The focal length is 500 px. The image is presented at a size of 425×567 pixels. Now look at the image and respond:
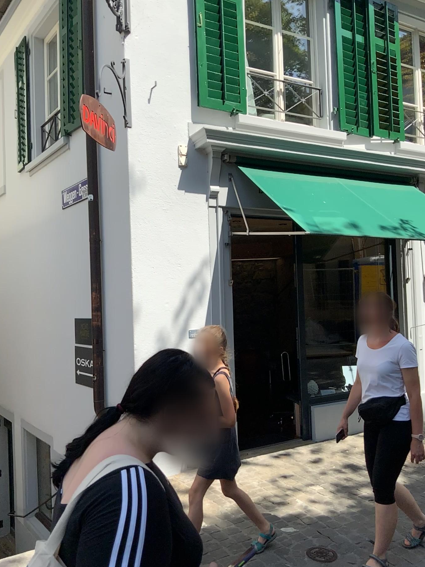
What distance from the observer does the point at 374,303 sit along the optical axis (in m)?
2.98

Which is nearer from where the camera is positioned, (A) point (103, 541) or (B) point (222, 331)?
(A) point (103, 541)

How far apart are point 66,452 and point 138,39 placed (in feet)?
13.9

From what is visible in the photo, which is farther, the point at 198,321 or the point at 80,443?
the point at 198,321

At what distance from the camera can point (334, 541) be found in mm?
3201

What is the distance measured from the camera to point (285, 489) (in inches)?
157

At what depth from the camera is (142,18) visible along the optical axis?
4.52 metres

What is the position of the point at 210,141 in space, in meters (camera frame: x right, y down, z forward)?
(-0.02, -1.35, 4.75)

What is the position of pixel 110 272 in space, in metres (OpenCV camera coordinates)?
(-0.94, -0.10, 4.56)

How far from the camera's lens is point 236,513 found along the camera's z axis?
354 cm

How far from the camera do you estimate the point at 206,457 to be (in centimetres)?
295

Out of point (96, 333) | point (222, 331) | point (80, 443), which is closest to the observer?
point (80, 443)

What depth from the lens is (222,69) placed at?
482 cm

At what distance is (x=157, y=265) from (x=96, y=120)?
1.40m

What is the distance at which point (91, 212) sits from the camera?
477cm

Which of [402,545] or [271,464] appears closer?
[402,545]

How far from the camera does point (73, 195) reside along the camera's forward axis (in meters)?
4.96

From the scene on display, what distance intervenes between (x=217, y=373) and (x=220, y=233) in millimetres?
2101

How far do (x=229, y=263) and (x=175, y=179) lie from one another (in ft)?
3.16

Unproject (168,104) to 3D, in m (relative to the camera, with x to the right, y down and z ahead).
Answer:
(-0.40, -1.64, 4.57)

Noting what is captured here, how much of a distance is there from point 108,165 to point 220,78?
4.57 feet

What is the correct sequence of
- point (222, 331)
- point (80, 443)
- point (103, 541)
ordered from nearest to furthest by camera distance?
point (103, 541)
point (80, 443)
point (222, 331)

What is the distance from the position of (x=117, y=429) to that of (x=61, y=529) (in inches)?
9.9
